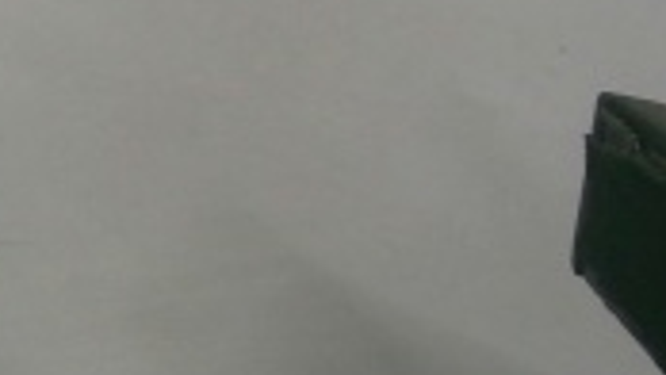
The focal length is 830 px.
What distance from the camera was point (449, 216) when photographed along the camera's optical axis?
0.147m

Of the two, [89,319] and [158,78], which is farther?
[158,78]

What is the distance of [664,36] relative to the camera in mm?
173

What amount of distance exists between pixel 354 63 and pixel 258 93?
0.020 m

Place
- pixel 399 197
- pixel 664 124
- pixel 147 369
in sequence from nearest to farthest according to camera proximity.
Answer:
pixel 664 124
pixel 147 369
pixel 399 197

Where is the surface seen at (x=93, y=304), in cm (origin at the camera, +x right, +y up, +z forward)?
(-3.8, -1.8, 12.9)

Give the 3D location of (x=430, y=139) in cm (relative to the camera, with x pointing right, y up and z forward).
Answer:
(1.7, 0.9, 15.3)

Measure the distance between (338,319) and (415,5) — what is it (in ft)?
0.220

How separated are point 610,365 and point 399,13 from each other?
73mm

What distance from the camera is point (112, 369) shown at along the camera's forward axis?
0.412 ft

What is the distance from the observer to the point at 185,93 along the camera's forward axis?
0.149m

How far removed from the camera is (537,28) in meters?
0.169

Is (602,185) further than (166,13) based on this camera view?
No

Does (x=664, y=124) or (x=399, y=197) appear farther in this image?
(x=399, y=197)

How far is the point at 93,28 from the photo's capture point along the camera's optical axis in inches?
5.99

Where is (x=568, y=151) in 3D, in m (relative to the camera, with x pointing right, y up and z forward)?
(0.041, 0.007, 0.157)

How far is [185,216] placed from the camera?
0.455ft

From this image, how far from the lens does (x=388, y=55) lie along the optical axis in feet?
0.527

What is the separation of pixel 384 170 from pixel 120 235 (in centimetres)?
4.7

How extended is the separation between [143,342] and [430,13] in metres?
0.085

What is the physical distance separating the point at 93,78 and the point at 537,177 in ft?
0.266

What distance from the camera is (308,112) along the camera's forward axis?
0.152 metres

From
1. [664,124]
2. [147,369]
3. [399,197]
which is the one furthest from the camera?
[399,197]
